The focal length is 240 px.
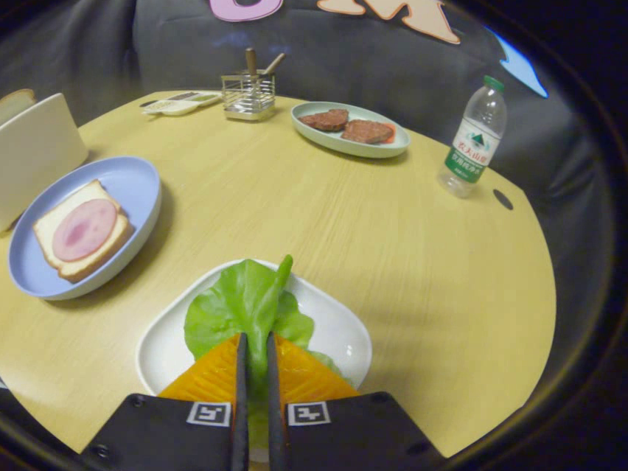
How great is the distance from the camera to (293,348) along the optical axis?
12.4 cm

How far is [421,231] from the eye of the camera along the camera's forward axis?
0.264 meters

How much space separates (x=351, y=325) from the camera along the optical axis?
0.557 feet

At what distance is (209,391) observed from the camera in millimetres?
73

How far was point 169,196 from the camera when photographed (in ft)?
0.800

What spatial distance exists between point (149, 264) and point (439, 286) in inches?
11.21

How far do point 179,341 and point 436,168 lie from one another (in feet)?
1.469

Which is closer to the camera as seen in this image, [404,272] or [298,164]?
[404,272]

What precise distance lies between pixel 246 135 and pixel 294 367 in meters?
0.373

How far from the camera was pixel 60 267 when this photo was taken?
4.80 inches

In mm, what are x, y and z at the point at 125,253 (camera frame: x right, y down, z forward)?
(-148, 15, 150)

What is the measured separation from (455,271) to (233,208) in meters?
0.258

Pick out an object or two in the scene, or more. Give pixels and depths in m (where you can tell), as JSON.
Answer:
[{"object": "leafy greens", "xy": [242, 303], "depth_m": 0.146}, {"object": "water bottle", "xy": [475, 139]}, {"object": "blue plate", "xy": [138, 185], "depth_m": 0.222}, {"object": "cream toaster", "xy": [21, 159]}, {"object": "bench", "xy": [301, 214], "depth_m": 0.254}, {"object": "wire utensil holder", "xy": [248, 94]}]

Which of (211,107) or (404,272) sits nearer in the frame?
(404,272)

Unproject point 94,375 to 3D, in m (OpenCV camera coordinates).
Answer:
(-0.168, 0.132, 0.099)

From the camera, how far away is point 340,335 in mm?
167

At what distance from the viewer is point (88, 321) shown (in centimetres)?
12.8

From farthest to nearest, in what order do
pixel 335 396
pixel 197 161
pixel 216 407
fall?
pixel 197 161
pixel 335 396
pixel 216 407
